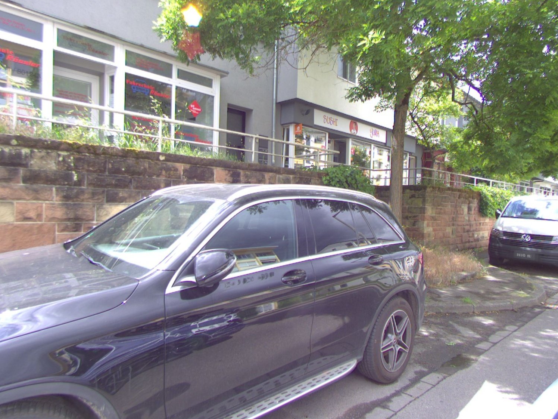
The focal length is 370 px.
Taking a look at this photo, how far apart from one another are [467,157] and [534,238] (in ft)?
9.52

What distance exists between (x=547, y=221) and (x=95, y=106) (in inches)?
410

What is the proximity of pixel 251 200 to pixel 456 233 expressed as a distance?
1009 centimetres

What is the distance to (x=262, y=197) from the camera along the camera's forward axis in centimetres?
252

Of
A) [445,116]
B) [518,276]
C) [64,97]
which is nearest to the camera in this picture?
[64,97]

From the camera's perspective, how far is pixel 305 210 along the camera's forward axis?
8.91 feet

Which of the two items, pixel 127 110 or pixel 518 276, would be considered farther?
pixel 518 276

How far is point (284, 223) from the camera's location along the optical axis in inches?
107

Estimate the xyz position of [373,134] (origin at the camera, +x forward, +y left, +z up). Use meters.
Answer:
(15.15, -3.74, 2.91)

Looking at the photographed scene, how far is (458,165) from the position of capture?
37.4ft

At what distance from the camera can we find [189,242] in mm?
3575

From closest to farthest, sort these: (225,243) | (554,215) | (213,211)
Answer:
(213,211) → (225,243) → (554,215)

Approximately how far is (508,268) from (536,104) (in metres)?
5.54

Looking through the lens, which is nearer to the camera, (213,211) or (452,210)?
(213,211)

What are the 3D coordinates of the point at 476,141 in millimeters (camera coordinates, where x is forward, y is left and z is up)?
(10914, -5606, 1867)

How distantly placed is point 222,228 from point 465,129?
10.2 metres

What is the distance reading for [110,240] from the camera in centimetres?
300

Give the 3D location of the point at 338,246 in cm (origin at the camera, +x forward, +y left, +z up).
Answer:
(354, -55, -34)

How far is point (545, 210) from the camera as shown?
36.5 ft

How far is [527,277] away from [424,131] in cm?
538

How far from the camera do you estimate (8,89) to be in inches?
137

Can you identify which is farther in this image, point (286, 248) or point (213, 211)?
point (286, 248)

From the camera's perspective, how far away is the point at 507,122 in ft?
19.3
